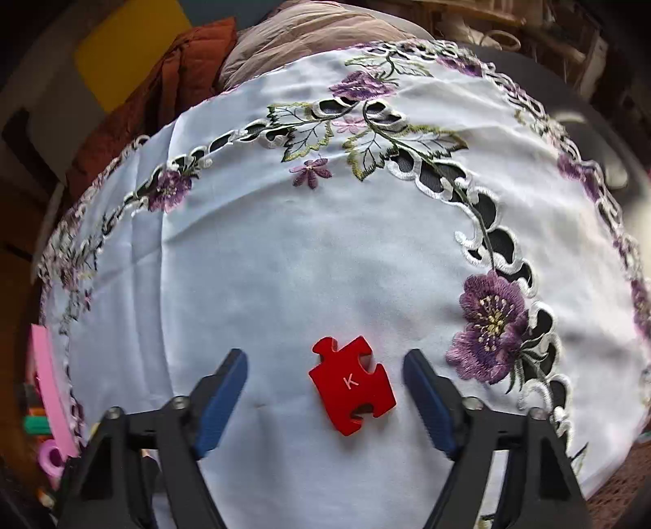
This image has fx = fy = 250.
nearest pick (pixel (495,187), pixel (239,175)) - pixel (495,187)
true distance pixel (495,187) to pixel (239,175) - 0.189 m
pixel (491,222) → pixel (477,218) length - 0.010 m
